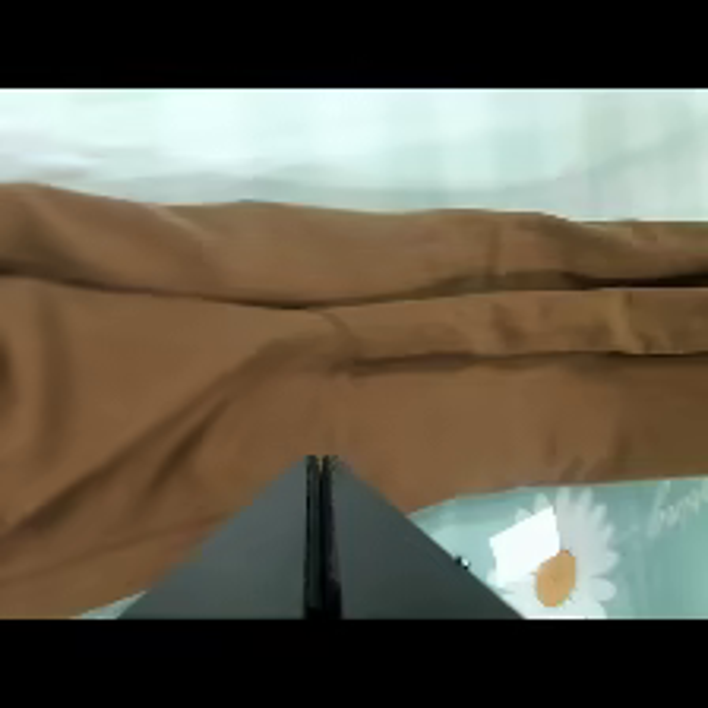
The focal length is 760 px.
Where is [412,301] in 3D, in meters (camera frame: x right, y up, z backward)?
(0.043, 0.033, -0.393)

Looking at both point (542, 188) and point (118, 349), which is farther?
point (542, 188)

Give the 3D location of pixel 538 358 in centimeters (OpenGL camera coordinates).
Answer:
(12.2, 0.4, -44.4)

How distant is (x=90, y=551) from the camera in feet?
1.081

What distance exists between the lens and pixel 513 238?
423mm

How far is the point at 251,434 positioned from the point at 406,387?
0.301 ft

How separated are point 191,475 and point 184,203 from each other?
124mm

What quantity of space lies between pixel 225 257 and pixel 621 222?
26.6 centimetres

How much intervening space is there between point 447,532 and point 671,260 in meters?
0.218

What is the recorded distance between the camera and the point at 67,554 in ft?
1.064

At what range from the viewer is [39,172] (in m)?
0.310

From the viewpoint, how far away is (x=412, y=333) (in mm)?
390

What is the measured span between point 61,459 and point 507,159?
0.298m

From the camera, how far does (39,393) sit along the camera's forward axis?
0.308 meters

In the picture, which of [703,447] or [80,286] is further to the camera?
[703,447]

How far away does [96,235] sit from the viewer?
1.030 ft

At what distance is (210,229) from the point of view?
13.47 inches

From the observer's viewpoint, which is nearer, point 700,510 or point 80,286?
point 80,286

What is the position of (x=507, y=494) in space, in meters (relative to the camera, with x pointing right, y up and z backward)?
(0.108, -0.078, -0.463)

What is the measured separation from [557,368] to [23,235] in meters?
0.302

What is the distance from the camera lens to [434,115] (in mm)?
414
